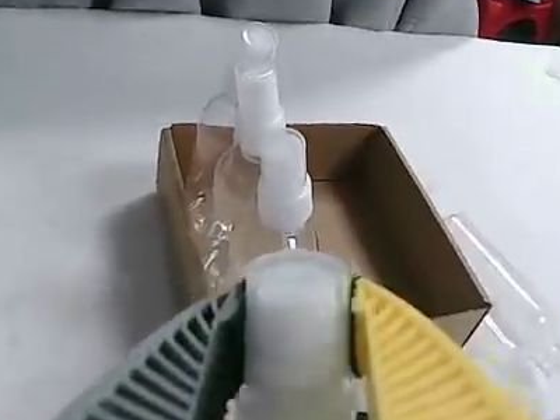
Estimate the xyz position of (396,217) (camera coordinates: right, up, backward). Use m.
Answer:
(0.073, -0.005, -0.393)

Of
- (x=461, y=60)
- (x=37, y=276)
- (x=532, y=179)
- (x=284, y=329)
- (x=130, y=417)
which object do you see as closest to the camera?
(x=130, y=417)

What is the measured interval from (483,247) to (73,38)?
13.42 inches

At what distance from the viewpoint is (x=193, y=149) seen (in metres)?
0.375

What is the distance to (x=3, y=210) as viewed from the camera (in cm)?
36.4

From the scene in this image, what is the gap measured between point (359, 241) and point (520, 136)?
0.213 metres

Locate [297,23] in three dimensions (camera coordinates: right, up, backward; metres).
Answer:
(0.016, 0.174, -0.577)

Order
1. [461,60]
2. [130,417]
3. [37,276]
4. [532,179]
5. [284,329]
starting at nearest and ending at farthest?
[130,417] < [284,329] < [37,276] < [532,179] < [461,60]

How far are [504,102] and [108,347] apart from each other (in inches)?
15.85

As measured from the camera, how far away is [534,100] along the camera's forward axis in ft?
1.866

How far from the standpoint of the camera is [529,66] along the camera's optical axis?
0.613 meters

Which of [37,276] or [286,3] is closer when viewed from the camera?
[37,276]

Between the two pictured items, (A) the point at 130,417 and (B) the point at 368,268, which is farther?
(B) the point at 368,268

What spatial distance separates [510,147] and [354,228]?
7.27 inches

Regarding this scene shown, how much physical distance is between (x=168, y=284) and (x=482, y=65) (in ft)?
1.298

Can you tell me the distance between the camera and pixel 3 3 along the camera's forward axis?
493 millimetres

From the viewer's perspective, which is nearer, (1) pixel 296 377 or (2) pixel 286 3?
(1) pixel 296 377

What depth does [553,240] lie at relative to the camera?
0.441 meters

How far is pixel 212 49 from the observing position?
0.516 meters

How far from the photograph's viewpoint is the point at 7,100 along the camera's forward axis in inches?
16.78

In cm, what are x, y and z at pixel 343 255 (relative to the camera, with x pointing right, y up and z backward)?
(3.9, -2.8, -38.7)

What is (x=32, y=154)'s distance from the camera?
397 millimetres

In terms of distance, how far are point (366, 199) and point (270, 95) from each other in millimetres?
164
